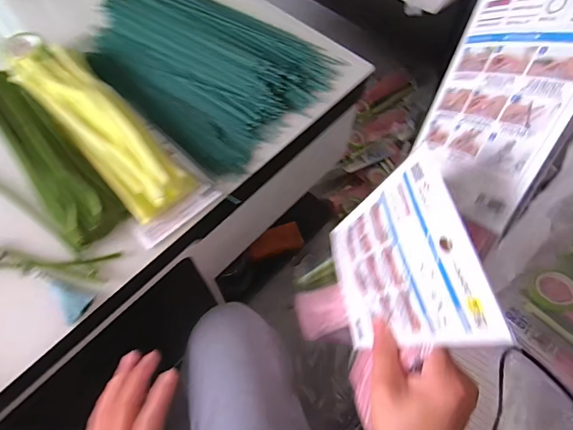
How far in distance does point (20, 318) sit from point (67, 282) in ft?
0.193

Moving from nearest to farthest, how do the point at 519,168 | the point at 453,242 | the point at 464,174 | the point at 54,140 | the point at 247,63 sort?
the point at 453,242 < the point at 519,168 < the point at 464,174 < the point at 54,140 < the point at 247,63

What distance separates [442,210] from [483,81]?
117 mm

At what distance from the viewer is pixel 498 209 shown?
24.0 centimetres

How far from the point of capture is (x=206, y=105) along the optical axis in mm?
541

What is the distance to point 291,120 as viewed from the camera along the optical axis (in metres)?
0.537

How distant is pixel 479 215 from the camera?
0.250m

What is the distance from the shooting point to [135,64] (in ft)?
1.911

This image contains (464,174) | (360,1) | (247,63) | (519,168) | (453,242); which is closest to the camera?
(453,242)

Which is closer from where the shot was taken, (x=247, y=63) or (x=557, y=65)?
(x=557, y=65)

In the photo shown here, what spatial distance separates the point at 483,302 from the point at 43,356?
41.8cm

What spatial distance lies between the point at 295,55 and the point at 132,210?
33.4cm

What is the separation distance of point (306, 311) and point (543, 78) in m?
0.367

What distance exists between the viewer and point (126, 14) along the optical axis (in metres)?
0.631

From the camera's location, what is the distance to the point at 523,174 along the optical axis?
0.763ft

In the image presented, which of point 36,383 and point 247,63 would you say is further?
point 247,63

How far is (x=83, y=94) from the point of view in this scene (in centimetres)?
50.3

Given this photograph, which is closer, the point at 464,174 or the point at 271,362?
the point at 464,174

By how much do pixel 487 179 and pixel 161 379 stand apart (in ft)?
0.939

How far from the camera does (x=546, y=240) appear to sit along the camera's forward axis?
62.4 cm

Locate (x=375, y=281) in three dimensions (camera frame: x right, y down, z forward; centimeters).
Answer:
(6.8, 5.2, 29.7)

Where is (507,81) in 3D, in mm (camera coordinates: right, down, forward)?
(140, -84, 255)

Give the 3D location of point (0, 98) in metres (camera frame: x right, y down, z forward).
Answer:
(-0.380, -0.153, 0.508)
